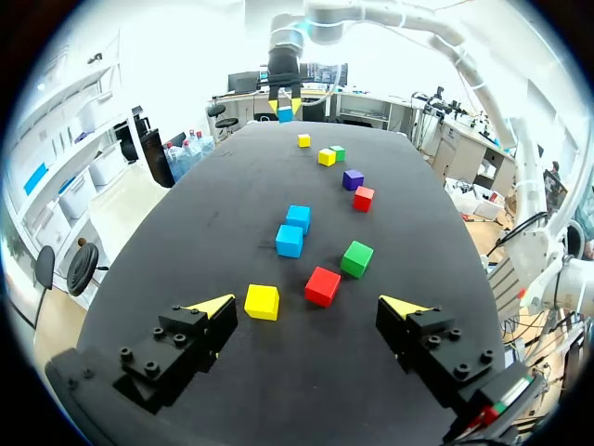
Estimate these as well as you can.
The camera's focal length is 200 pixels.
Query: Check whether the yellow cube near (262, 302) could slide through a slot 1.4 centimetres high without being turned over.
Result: no
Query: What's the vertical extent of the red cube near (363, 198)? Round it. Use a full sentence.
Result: In this pose, the height of the red cube near (363, 198) is 3 centimetres.
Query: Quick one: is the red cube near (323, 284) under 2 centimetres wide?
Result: no
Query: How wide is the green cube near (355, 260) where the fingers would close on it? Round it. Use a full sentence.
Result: Side to side, the width of the green cube near (355, 260) is about 3 centimetres.
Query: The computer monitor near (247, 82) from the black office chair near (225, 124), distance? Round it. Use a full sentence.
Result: The estimated distance from the black office chair near (225, 124) to the computer monitor near (247, 82) is 105 centimetres.
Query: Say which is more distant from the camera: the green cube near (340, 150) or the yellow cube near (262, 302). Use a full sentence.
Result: Of the green cube near (340, 150) and the yellow cube near (262, 302), the more distant from the viewpoint is the green cube.
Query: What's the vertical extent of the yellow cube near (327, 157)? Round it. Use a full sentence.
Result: The yellow cube near (327, 157) rises 3 centimetres from the table.
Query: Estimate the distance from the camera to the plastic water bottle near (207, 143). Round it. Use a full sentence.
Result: Along the camera's viewing axis, the plastic water bottle near (207, 143) is 172 centimetres out.
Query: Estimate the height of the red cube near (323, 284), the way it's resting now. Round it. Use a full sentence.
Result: The red cube near (323, 284) rises 3 centimetres from the table.
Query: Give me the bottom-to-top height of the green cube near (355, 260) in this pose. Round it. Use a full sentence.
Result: The green cube near (355, 260) rises 3 centimetres from the table.
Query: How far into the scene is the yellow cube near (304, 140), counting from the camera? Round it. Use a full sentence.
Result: The z-distance from the camera to the yellow cube near (304, 140) is 53 centimetres.
